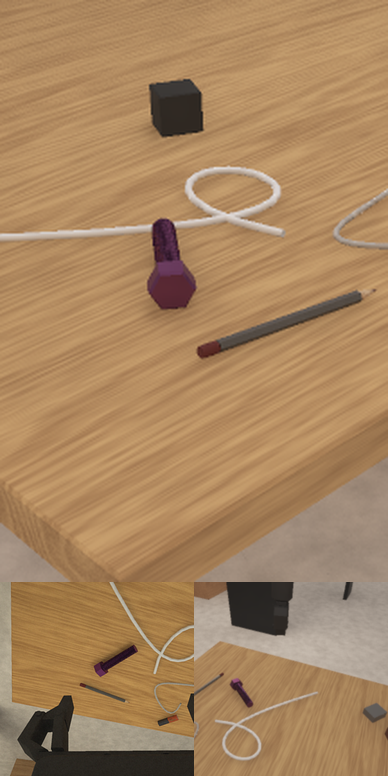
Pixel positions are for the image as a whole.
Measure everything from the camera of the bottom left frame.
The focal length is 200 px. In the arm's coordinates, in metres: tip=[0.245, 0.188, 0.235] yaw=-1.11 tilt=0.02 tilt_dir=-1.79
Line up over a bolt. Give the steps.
Bolt: at (114, 660)
Going straight down, the gripper lands at: (121, 610)
Gap right in the image ≈ -0.014 m
Gap up in the image ≈ -0.088 m
Image right, in the arm's axes = (cos(yaw), sin(yaw)) = (cos(-1.11), sin(-1.11)) = (0.445, -0.896)
Image up, in the arm's axes = (-sin(yaw), cos(yaw)) = (0.896, 0.445)
Move = gap right × image right + gap up × image up = -0.014 × (0.445, -0.896) + (-0.088) × (0.896, 0.445) = (-0.085, -0.027) m
Goal = tip + move = (0.245, 0.188) + (-0.085, -0.027) = (0.160, 0.161) m
Length of the move = √((-0.085)² + (-0.027)²) = 0.089 m
Lined up to begin with (within 0.02 m)? 0.089 ≥ 0.02, so no
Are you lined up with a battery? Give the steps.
Battery: at (167, 720)
Going straight down, the gripper lands at: (121, 610)
Gap right in the image ≈ 0.114 m
Gap up in the image ≈ -0.273 m
Image right, in the arm's axes = (cos(yaw), sin(yaw)) = (cos(-1.11), sin(-1.11)) = (0.445, -0.896)
Image up, in the arm's axes = (-sin(yaw), cos(yaw)) = (0.896, 0.445)
Move = gap right × image right + gap up × image up = 0.114 × (0.445, -0.896) + (-0.273) × (0.896, 0.445) = (-0.194, -0.224) m
Goal = tip + move = (0.245, 0.188) + (-0.194, -0.224) = (0.051, -0.036) m
Length of the move = √((-0.194)² + (-0.224)²) = 0.296 m
Lined up (within 0.02 m)? 0.296 ≥ 0.02, so no
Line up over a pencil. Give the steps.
Pencil: at (103, 693)
Going straight down, the gripper lands at: (121, 610)
Gap right in the image ≈ -0.040 m
Gap up in the image ≈ -0.179 m
Image right, in the arm's axes = (cos(yaw), sin(yaw)) = (cos(-1.11), sin(-1.11)) = (0.445, -0.896)
Image up, in the arm's axes = (-sin(yaw), cos(yaw)) = (0.896, 0.445)
Move = gap right × image right + gap up × image up = -0.040 × (0.445, -0.896) + (-0.179) × (0.896, 0.445) = (-0.178, -0.044) m
Goal = tip + move = (0.245, 0.188) + (-0.178, -0.044) = (0.067, 0.144) m
Length of the move = √((-0.178)² + (-0.044)²) = 0.183 m
Lined up to begin with (within 0.02 m)? 0.183 ≥ 0.02, so no
